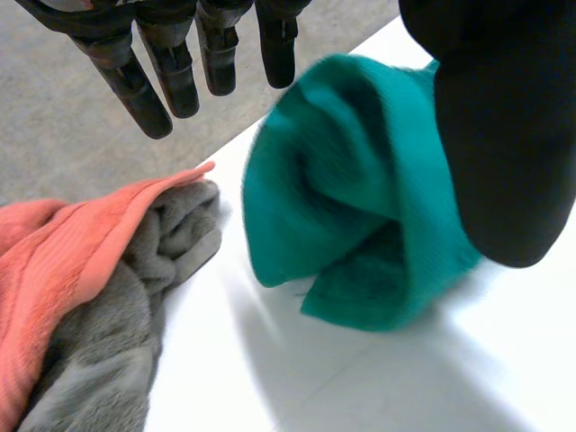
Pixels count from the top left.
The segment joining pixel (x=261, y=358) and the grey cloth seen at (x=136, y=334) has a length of 10 centimeters.
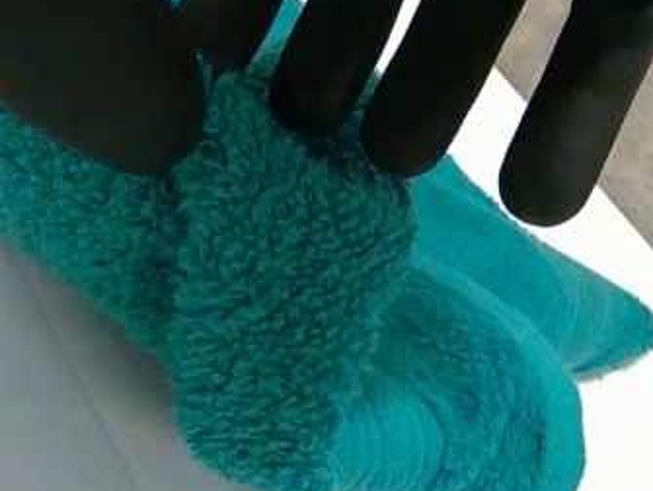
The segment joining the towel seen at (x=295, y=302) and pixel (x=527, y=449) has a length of 9 centimeters.
